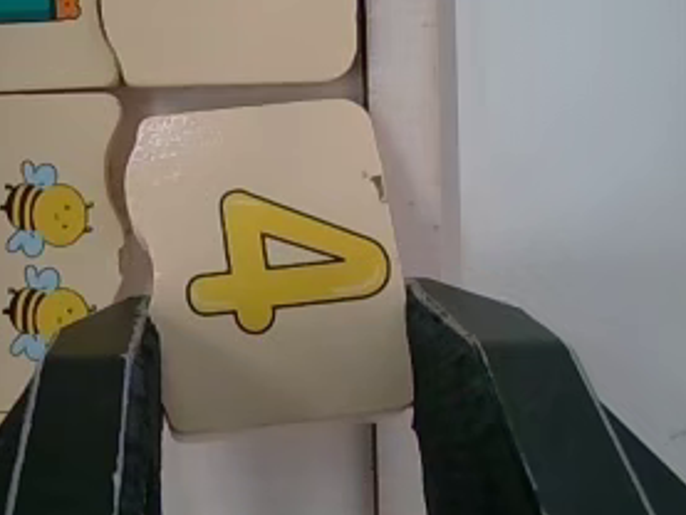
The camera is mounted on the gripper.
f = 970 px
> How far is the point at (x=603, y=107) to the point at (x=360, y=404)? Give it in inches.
1.9
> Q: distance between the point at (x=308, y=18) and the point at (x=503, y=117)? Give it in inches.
1.0
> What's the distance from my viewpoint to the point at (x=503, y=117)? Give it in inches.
4.7
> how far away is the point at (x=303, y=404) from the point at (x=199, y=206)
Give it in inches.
0.9
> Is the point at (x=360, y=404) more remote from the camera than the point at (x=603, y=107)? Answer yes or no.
no
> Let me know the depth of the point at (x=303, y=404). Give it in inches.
3.8
